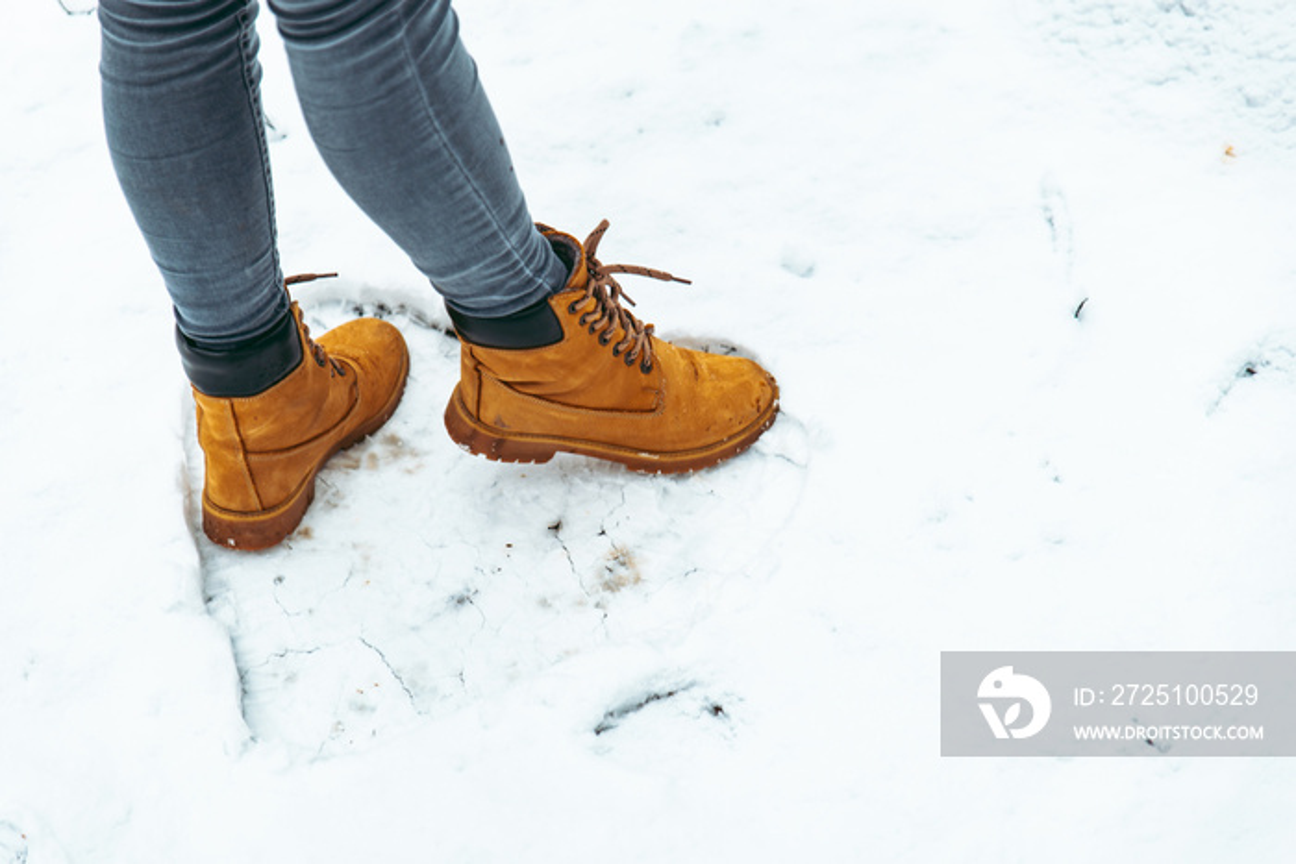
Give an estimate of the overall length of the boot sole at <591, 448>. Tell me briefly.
The actual length of the boot sole at <591, 448> is close to 10.0 inches.
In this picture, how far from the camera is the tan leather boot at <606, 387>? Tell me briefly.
From the lens, the tan leather boot at <606, 387> is about 39.3 inches away.
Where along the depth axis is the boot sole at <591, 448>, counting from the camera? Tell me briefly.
The distance from the camera to the boot sole at <591, 448> is 41.1 inches.
